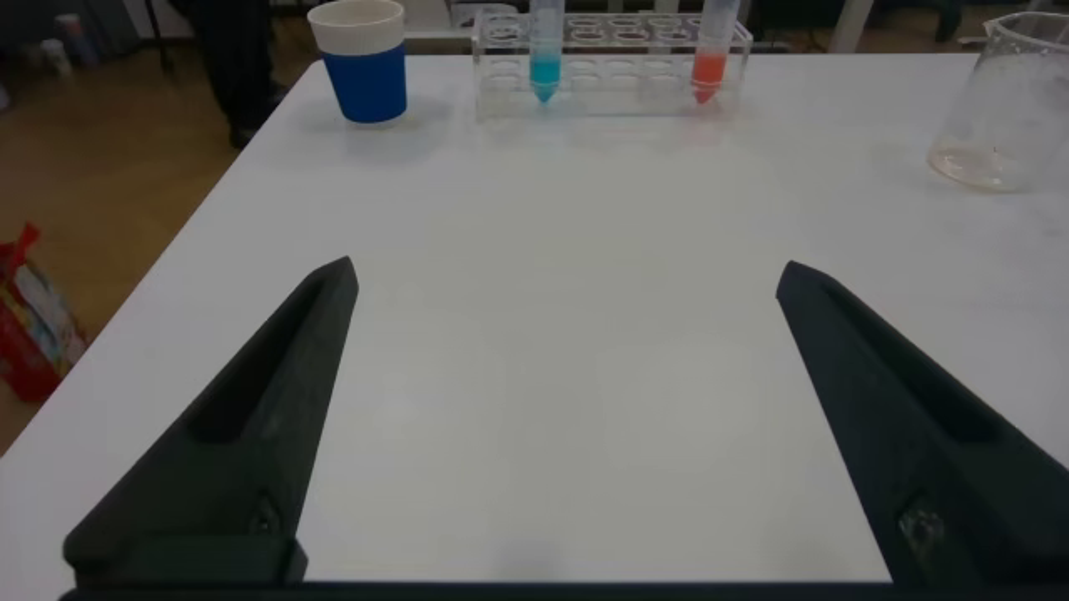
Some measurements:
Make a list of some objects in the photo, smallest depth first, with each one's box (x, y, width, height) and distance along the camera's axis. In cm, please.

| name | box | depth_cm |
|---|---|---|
| glass beaker | [929, 12, 140, 180] | 37.2 |
| blue and white cup | [307, 0, 101, 124] | 42.3 |
| clear plastic test tube | [692, 0, 48, 104] | 44.9 |
| clear plastic test tube | [529, 0, 36, 104] | 46.0 |
| clear test tube rack | [473, 12, 280, 108] | 54.7 |

